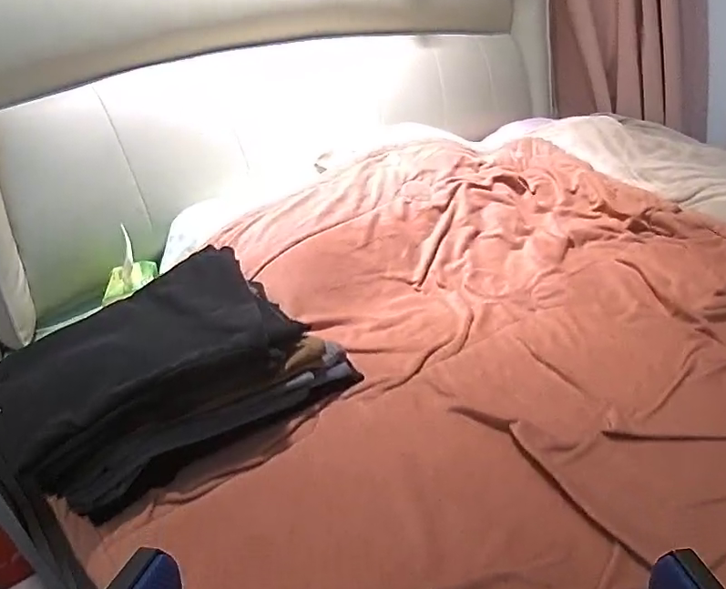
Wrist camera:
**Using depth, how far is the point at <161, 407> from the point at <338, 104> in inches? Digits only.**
32.0

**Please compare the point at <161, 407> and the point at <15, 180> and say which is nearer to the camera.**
point at <161, 407>

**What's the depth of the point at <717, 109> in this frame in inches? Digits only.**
50.2

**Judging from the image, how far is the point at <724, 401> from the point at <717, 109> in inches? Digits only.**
45.3

